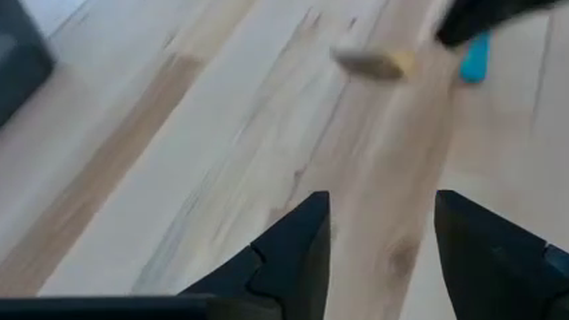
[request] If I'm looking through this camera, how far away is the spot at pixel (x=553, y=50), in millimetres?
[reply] 276 millimetres
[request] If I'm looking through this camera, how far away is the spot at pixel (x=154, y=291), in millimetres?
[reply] 233 millimetres
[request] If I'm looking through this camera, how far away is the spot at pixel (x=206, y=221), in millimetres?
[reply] 249 millimetres
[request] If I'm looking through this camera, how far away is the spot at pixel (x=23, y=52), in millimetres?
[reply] 298 millimetres
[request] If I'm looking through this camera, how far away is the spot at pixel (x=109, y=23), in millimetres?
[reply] 348 millimetres
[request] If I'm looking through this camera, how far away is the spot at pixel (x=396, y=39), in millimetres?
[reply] 301 millimetres
